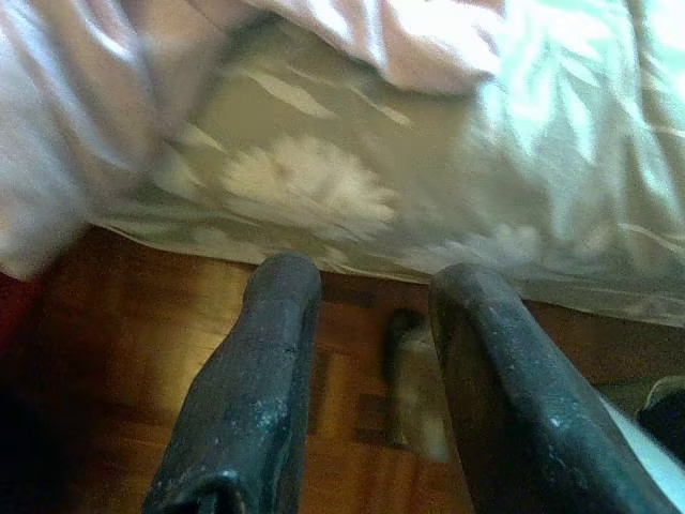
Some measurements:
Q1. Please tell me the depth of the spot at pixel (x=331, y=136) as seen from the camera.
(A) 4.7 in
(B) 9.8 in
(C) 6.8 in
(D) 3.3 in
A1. B

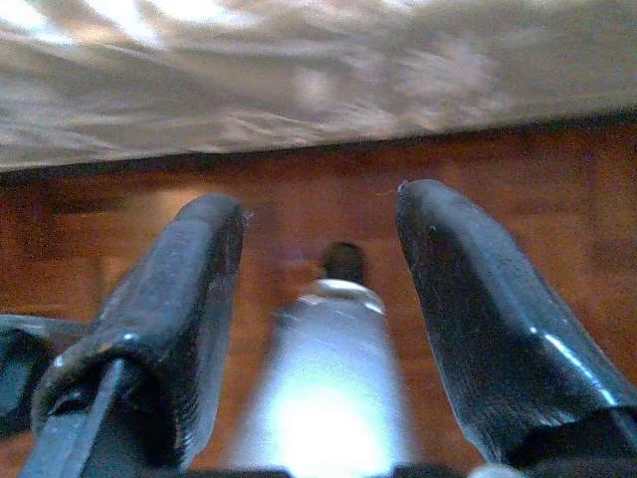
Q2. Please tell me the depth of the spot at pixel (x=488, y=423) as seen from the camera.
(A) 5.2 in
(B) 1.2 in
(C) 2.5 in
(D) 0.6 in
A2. C

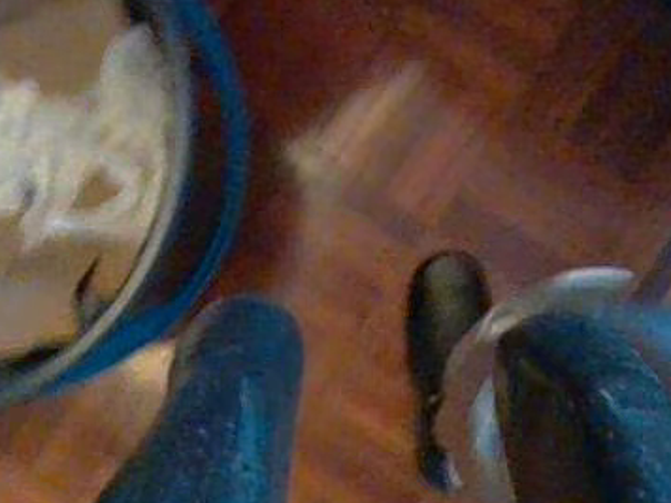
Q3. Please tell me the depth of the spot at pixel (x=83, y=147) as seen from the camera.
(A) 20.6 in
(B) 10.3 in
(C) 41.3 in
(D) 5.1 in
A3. A

